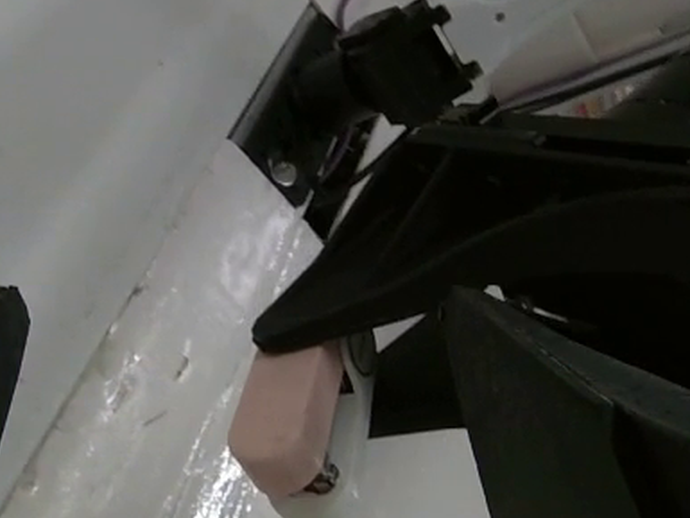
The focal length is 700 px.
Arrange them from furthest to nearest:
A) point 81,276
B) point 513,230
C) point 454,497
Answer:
point 454,497, point 81,276, point 513,230

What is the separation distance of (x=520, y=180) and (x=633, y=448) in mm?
119

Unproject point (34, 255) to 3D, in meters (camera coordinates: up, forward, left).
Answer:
(0.002, 0.379, 0.175)

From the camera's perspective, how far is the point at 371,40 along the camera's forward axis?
50.2 cm

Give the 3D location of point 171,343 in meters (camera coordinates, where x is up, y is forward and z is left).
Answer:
(-0.053, 0.439, 0.111)

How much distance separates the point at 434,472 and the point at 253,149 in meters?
0.325

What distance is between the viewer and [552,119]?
203mm

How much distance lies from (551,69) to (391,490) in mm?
517

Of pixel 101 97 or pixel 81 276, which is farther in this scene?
pixel 101 97

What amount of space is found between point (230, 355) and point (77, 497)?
13.9 centimetres

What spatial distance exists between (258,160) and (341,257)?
0.343m

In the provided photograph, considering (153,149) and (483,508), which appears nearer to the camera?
(153,149)

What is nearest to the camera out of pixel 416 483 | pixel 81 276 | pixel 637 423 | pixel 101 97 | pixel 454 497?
pixel 637 423

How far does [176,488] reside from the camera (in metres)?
0.422

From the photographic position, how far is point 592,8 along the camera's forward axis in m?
0.770

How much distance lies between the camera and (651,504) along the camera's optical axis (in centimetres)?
7.8

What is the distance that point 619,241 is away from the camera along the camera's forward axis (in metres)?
0.164

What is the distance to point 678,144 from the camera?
0.168 meters

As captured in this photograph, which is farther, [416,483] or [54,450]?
[416,483]

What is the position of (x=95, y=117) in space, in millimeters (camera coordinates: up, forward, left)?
(90, 430, 159)

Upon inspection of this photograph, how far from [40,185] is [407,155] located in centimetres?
26.1

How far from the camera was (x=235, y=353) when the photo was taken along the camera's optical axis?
1.573 ft

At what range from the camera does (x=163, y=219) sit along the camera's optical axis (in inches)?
18.01
